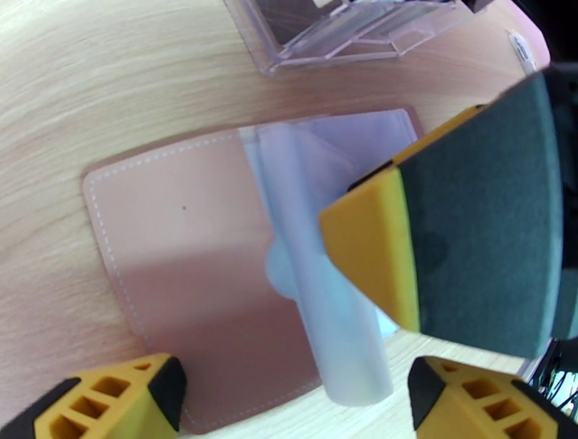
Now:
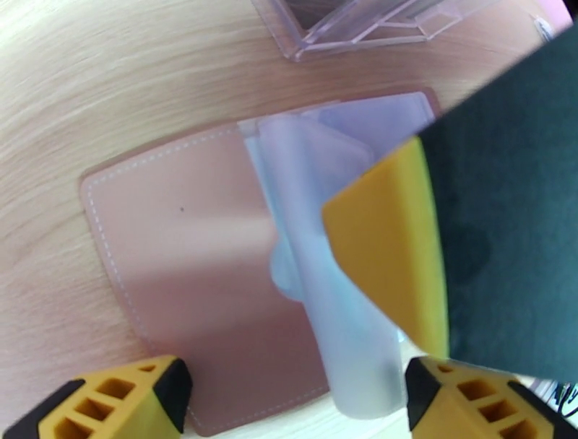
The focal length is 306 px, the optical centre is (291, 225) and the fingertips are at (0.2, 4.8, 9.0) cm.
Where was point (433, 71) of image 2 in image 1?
[408, 86]
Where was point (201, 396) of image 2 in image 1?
[195, 394]
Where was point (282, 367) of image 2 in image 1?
[273, 364]
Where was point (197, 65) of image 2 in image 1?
[176, 76]
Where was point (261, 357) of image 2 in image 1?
[252, 354]
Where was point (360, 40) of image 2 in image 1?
[334, 56]
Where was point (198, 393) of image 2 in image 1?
[192, 391]
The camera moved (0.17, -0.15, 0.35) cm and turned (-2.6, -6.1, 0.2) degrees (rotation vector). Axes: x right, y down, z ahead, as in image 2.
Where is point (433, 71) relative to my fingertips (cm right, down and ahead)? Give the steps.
In image 1: (408, 86)
Lens distortion: too large to triangulate
Depth ≈ 13.6 cm
Right of the camera ≈ 7.8 cm
Down from the camera ≈ -8.4 cm
Offset = (right, down, depth) − fingertips = (7.8, -8.4, 13.6) − (0.2, 4.8, 9.0) = (7.6, -13.2, 4.6) cm
Would the fingertips close on that exact spot? no
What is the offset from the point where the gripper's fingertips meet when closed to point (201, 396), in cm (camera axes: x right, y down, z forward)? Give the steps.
In image 1: (195, 394)
Lens distortion: too large to triangulate
Depth ≈ 9.6 cm
Right of the camera ≈ -3.4 cm
Down from the camera ≈ 6.4 cm
Offset = (right, down, depth) − fingertips = (-3.4, 6.4, 9.6) − (0.2, 4.8, 9.0) = (-3.6, 1.6, 0.6) cm
Would the fingertips close on that exact spot? maybe
